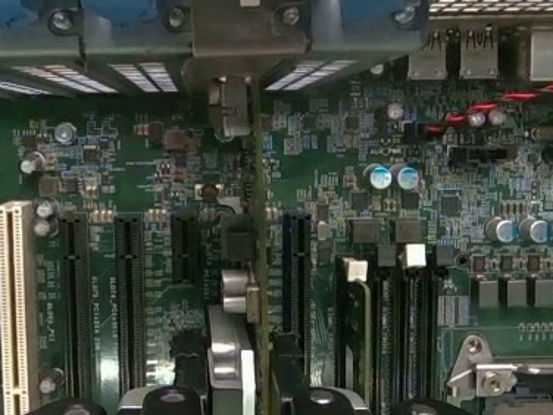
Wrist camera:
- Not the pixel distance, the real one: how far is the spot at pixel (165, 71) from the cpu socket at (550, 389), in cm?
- 19.3cm
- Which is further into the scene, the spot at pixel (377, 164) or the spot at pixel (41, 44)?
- the spot at pixel (377, 164)
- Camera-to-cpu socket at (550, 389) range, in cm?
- 23.5cm
